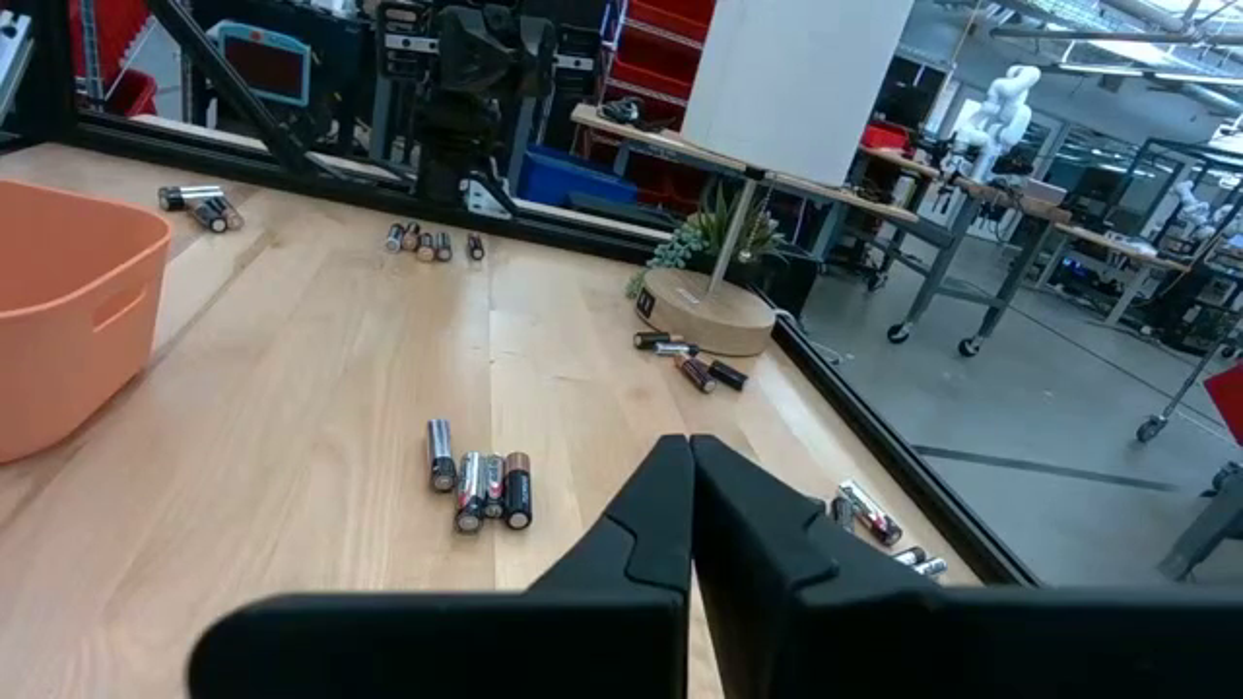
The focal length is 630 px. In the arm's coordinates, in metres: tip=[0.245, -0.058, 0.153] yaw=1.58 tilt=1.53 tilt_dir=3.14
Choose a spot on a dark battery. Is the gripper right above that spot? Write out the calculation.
Dark battery: at (519, 513)
Spot straight below the gripper: below the picture
Offset right in the picture ≈ -0.025 m
Offset up in the picture ≈ 0.161 m
Picture right, in the arm's axes = (cos(yaw), sin(yaw)) = (cos(1.58), sin(1.58)) = (-0.009, 1.000)
Picture up, in the arm's axes = (-sin(yaw), cos(yaw)) = (-1.000, -0.009)
Move = offset right × picture right + offset up × picture up = -0.025 × (-0.009, 1.000) + 0.161 × (-1.000, -0.009) = (-0.161, -0.026) m
Goal = tip + move = (0.245, -0.058) + (-0.161, -0.026) = (0.084, -0.084) m
Distance to move = √((-0.161)² + (-0.026)²) = 0.163 m
Lined up (within 0.02 m)? 0.163 ≥ 0.02, so no
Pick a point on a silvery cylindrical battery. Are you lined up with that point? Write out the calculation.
Silvery cylindrical battery: at (437, 426)
Spot straight below the gripper: below the picture
Offset right in the picture ≈ -0.081 m
Offset up in the picture ≈ 0.213 m
Picture right, in the arm's axes = (cos(yaw), sin(yaw)) = (cos(1.58), sin(1.58)) = (-0.009, 1.000)
Picture up, in the arm's axes = (-sin(yaw), cos(yaw)) = (-1.000, -0.009)
Move = offset right × picture right + offset up × picture up = -0.081 × (-0.009, 1.000) + 0.213 × (-1.000, -0.009) = (-0.212, -0.083) m
Goal = tip + move = (0.245, -0.058) + (-0.212, -0.083) = (0.033, -0.141) m
Distance to move = √((-0.212)² + (-0.083)²) = 0.228 m
Lined up (within 0.02 m)? 0.228 ≥ 0.02, so no
